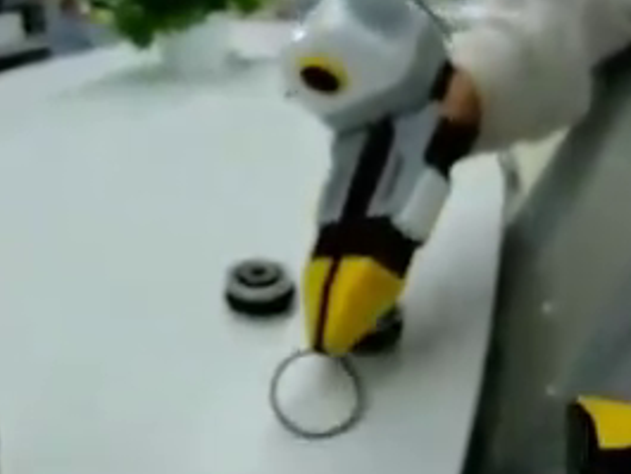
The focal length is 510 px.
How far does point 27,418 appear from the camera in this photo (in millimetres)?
212

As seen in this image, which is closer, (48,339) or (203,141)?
(48,339)

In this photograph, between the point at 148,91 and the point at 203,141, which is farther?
the point at 148,91

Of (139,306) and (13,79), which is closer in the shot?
(139,306)

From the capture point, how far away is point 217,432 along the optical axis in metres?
0.22

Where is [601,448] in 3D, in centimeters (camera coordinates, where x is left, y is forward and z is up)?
(-5.9, 8.7, -4.5)

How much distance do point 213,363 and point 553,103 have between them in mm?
252

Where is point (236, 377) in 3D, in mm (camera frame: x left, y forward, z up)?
(40, 255, -74)

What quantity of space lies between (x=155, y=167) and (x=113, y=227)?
133mm

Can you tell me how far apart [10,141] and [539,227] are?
62.9cm

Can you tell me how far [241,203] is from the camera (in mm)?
436

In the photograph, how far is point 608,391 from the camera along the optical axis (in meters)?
0.18

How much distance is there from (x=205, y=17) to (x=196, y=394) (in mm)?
797

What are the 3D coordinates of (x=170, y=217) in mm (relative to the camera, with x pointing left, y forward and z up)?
(120, 411, 15)

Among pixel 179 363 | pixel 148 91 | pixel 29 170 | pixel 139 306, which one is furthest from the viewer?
pixel 148 91

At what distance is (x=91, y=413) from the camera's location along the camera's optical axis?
22.2cm

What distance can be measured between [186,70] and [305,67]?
2.501 ft

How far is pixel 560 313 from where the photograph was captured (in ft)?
0.91

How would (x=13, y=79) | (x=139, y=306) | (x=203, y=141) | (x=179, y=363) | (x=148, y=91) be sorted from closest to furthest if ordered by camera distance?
1. (x=179, y=363)
2. (x=139, y=306)
3. (x=203, y=141)
4. (x=148, y=91)
5. (x=13, y=79)

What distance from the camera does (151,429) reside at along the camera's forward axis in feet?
0.72

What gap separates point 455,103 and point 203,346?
0.19m

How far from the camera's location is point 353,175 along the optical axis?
0.900 ft

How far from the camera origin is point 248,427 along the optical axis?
0.23 meters
